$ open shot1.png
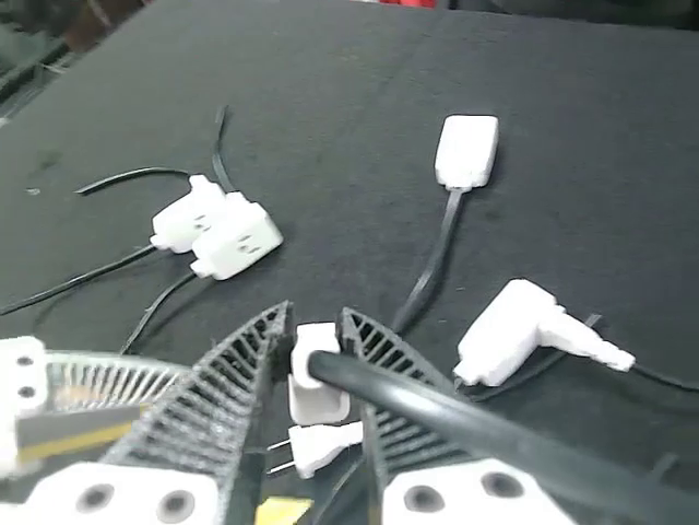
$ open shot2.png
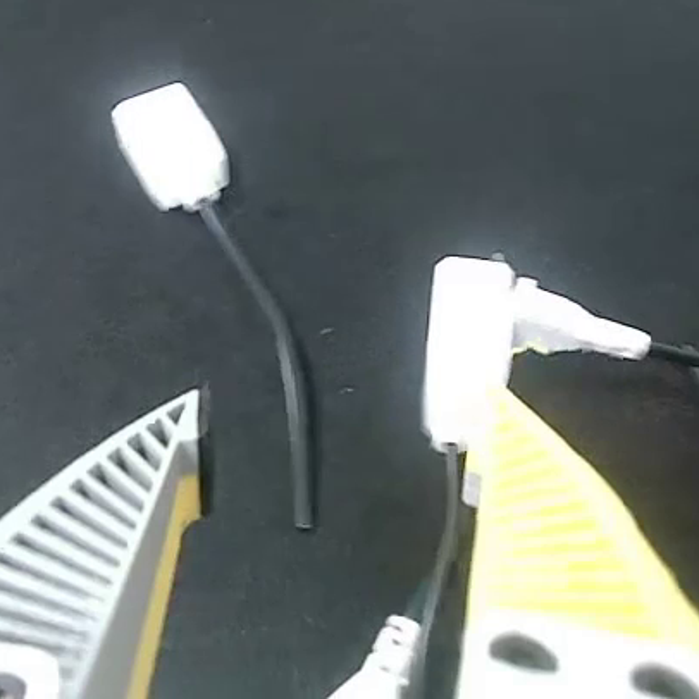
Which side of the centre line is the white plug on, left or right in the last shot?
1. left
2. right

1

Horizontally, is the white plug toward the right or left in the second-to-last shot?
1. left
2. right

2

